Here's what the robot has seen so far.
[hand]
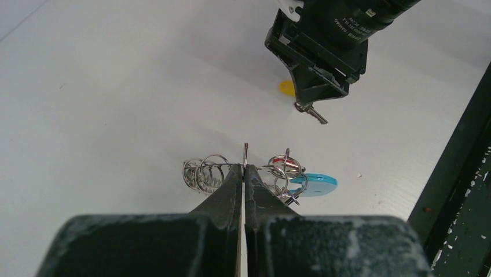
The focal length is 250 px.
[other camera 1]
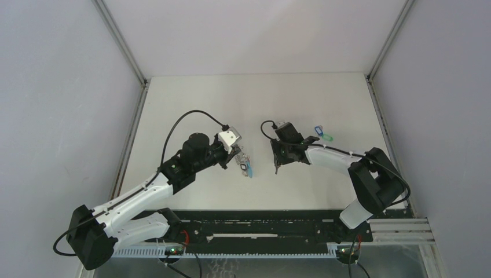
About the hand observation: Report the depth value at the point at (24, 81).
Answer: 41.2 centimeters
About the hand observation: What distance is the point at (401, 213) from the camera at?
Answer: 29.5 centimeters
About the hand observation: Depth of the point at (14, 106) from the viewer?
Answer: 39.7 centimeters
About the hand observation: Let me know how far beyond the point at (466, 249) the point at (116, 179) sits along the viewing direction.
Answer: 6.9 centimeters
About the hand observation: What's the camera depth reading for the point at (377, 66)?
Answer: 36.0 centimeters
